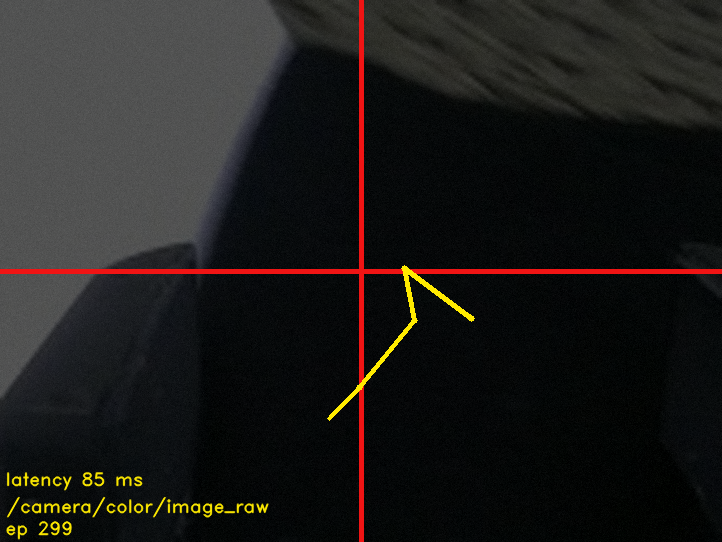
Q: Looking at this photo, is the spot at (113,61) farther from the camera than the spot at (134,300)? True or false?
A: True.
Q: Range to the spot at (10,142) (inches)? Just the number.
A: 6.2
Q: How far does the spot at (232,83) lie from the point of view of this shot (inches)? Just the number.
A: 6.4
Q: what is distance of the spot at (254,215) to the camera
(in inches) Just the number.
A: 5.9
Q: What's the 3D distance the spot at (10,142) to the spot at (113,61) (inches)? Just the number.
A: 0.9
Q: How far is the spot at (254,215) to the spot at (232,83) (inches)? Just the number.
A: 1.1
